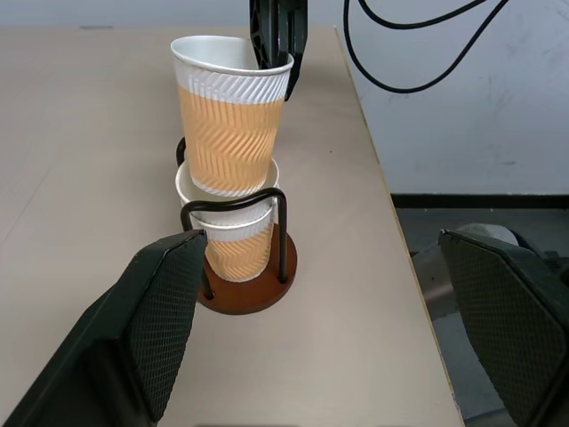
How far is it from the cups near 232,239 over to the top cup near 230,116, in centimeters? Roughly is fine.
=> Estimated: 9 centimeters.
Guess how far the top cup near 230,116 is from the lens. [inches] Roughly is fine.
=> The depth is 8 inches.
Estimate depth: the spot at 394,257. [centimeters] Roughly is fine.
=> The depth is 33 centimeters.
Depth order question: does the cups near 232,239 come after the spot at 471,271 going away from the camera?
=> yes
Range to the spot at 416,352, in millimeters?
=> Its depth is about 276 millimeters.
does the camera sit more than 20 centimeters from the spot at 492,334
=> no
